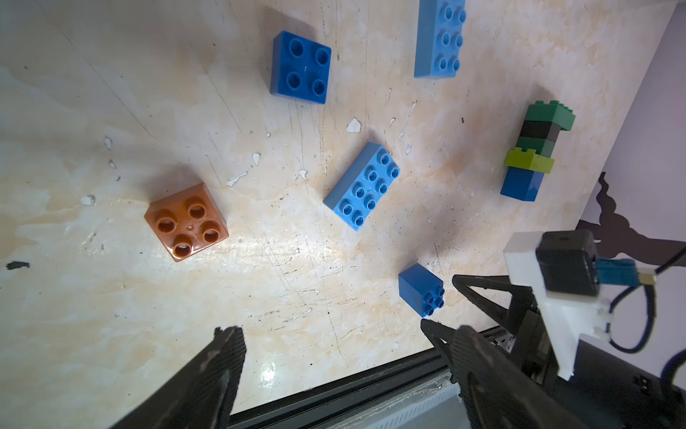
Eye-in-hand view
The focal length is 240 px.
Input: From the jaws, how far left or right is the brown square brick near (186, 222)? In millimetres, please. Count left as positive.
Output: 91
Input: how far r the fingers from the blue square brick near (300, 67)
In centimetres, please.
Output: 13.8
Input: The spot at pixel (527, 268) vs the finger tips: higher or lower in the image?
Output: higher
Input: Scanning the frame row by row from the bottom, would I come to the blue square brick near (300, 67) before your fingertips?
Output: no
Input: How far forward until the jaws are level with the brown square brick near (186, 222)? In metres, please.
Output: 0.056
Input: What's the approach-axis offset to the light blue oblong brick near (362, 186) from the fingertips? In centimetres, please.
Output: 11.6
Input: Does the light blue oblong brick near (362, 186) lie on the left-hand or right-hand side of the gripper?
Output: right
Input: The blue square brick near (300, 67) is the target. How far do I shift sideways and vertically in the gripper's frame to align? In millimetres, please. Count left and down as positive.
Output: [27, -93]
